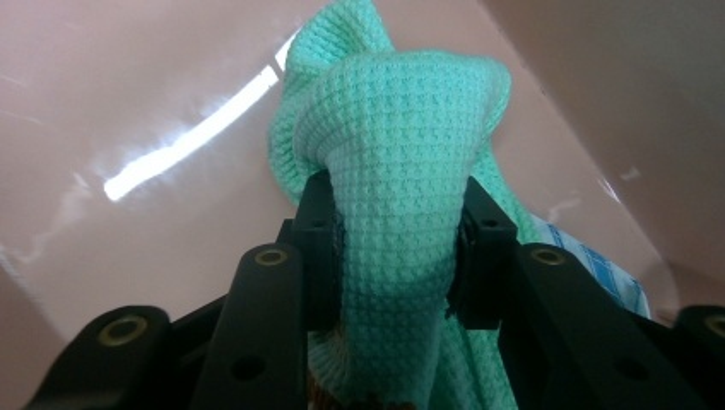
Can you tell how far the mint-green waffle-knit cloth @ (402, 171) is from the camera? Answer in cm. A rough figure will do. 8
Find the distance between the mint-green waffle-knit cloth @ (402, 171) and pixel (655, 248). Answer in cm. A rough figure will do. 14
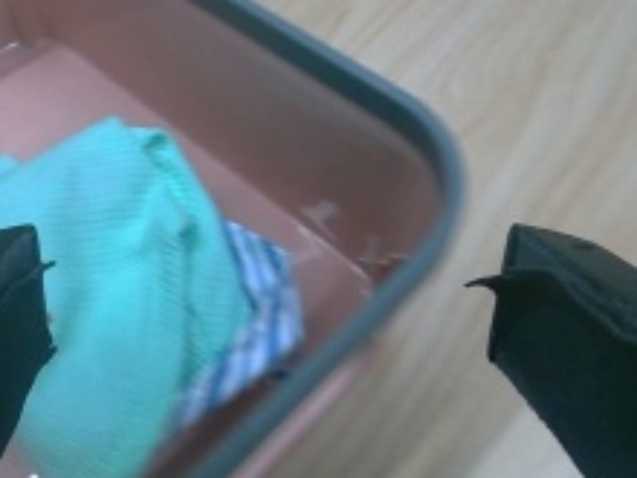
Can you tell how far pixel (157, 76) is from the camera? Answer in cm. A rough figure will do. 28
Find the distance between pixel (395, 178) and the cloth @ (120, 285). Answer in cm. A rough figure will do. 10
